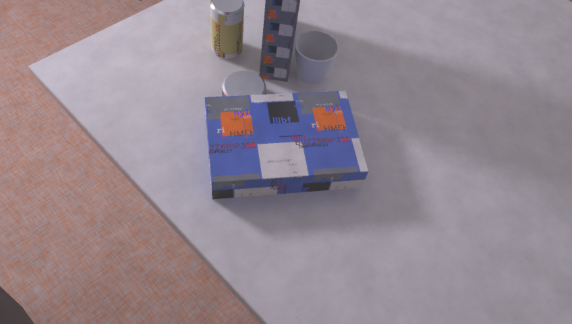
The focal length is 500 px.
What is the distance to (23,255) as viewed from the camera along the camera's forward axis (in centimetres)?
164.6

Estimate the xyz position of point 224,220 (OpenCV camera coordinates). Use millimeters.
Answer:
(-104, 98, 836)

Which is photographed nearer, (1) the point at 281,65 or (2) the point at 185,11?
(1) the point at 281,65

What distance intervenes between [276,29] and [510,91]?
1.768 ft

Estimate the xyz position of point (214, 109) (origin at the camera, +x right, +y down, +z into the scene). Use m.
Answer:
(-0.128, -0.095, 0.895)

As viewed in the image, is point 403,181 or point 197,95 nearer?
point 403,181

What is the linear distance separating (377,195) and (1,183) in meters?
1.481

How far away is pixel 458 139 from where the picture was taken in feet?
3.237

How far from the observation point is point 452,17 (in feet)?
3.929

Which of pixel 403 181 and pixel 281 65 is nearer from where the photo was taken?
pixel 403 181

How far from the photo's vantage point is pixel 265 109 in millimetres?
906

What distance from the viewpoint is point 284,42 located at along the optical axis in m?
0.938

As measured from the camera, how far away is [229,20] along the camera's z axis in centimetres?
95.6

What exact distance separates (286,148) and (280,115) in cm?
7.2

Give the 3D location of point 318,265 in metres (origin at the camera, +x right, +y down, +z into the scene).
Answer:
(0.053, 0.168, 0.808)

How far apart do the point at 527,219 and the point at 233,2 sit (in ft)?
2.229

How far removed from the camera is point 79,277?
1.624 m

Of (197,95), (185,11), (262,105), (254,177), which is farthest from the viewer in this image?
(185,11)

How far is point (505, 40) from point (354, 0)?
1.205 feet

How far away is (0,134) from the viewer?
1896mm

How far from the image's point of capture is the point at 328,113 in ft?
3.005

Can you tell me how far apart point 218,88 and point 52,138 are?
3.908 feet

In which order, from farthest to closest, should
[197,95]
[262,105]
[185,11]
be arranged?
[185,11], [197,95], [262,105]
